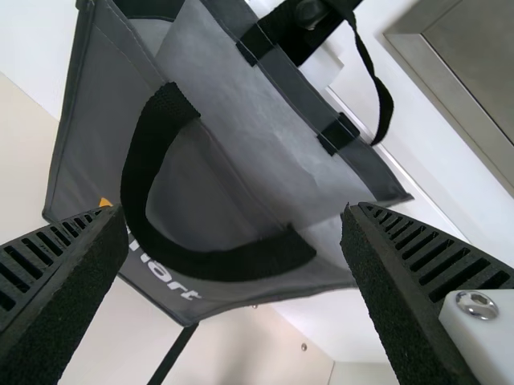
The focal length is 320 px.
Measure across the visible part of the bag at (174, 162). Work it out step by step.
True span ≈ 34.6 cm
Opposite edges: (52, 162), (383, 162)
Span in the image = 383 - 52 = 331 px
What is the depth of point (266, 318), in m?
0.618
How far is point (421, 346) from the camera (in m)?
0.062
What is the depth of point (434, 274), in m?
0.077
